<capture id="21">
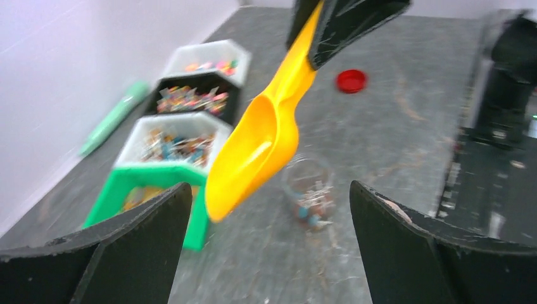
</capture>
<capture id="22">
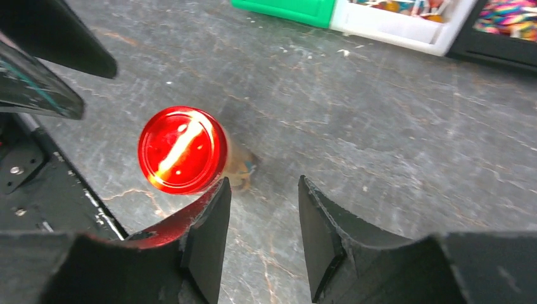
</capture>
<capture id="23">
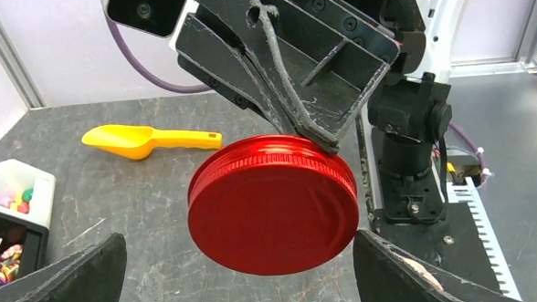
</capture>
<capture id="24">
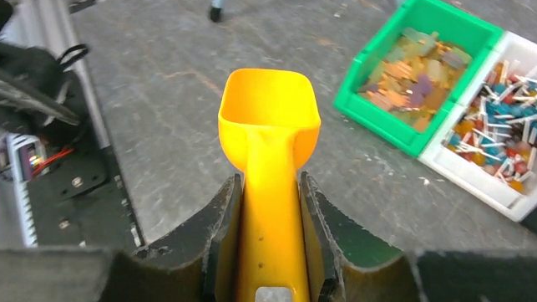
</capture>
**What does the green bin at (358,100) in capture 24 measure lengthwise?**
186 mm or so.

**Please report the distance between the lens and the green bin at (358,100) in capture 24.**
Close to 436 mm.

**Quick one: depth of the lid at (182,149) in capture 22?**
Approximately 189 mm.

